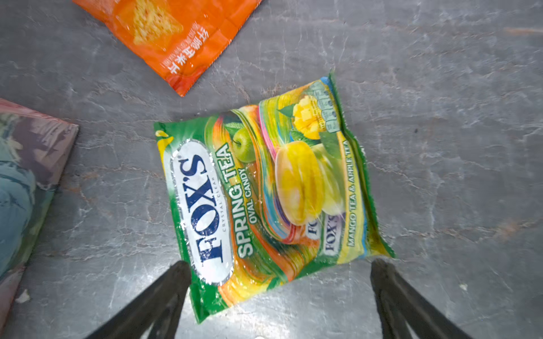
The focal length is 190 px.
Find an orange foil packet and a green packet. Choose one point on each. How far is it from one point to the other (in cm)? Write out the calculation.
Orange foil packet: at (178, 33), depth ≈ 16.6 cm
Green packet: at (266, 173), depth ≈ 13.2 cm
Offset across the image ≈ 13.7 cm
Depth offset = 16.6 - 13.2 = 3.4 cm
Straight-line distance = sqrt(offset across the image^2 + depth offset^2) = sqrt(13.7^2 + 3.4^2) = 14.1 cm
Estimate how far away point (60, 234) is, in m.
0.157
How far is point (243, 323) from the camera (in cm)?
14.9
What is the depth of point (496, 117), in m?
0.167
